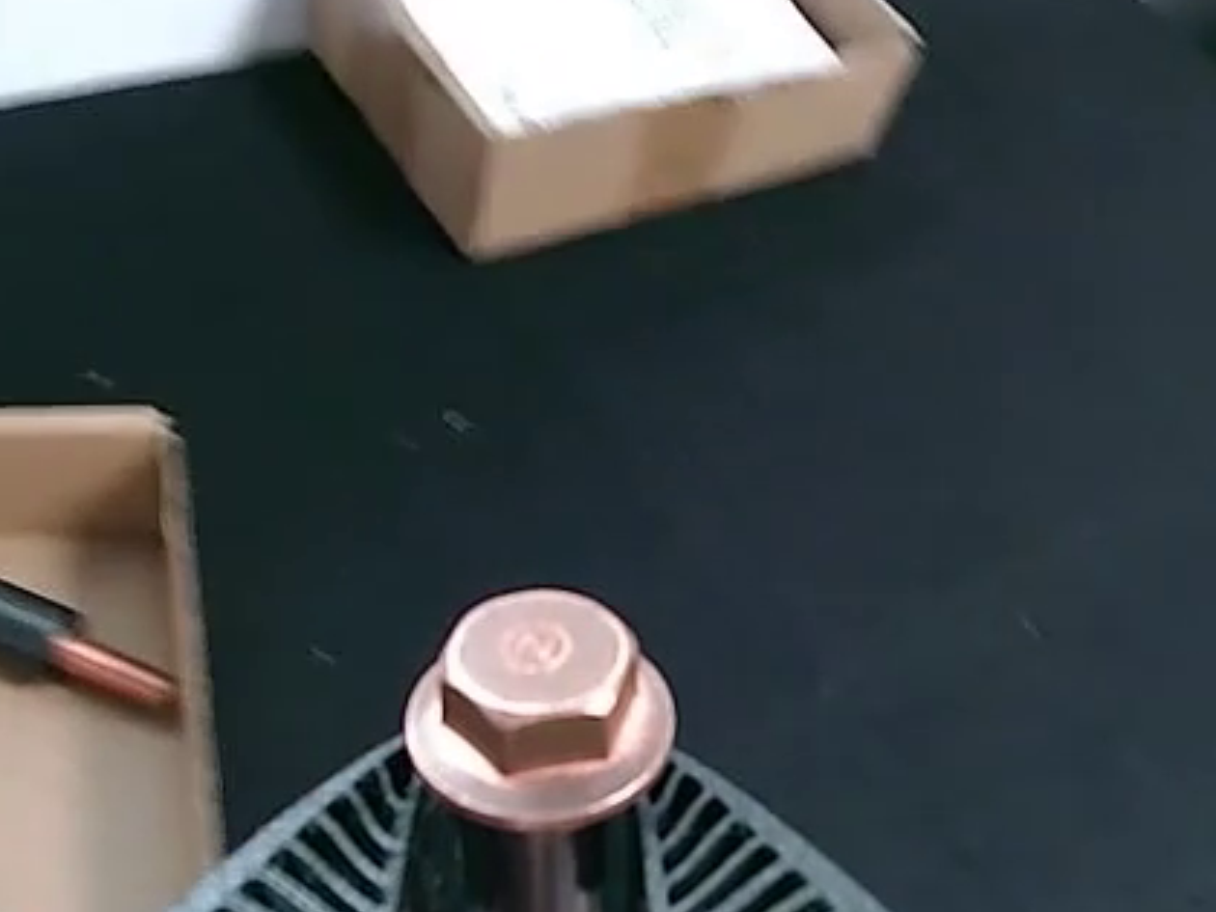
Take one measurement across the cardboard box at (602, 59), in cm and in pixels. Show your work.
Physical size ≈ 22.3 cm
Opposite edges: (347, 93), (904, 20)
Apparent size = √((904 - 347)² + (93 - 20)²) = 562 px
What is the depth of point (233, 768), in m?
0.347
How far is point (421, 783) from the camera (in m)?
0.115
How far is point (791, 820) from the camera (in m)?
0.366
